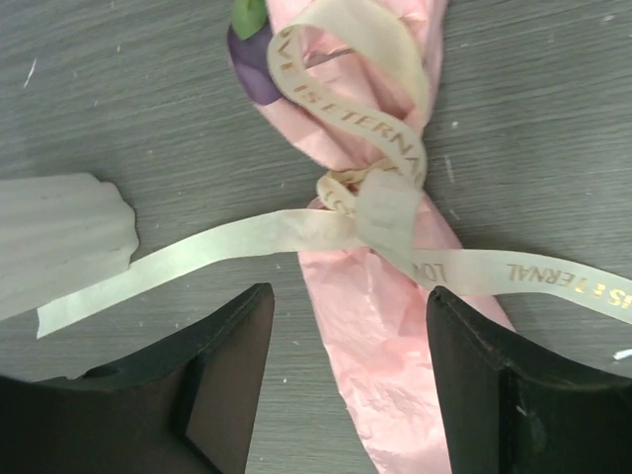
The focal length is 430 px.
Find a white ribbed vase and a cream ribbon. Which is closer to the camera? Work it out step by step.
White ribbed vase: at (39, 232), depth ≈ 24.3 cm
Cream ribbon: at (370, 219), depth ≈ 20.8 cm
Depths: 20.8 < 24.3
Answer: cream ribbon
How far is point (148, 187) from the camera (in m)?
0.304
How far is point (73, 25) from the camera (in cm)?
29.1
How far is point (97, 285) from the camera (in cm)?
34.0
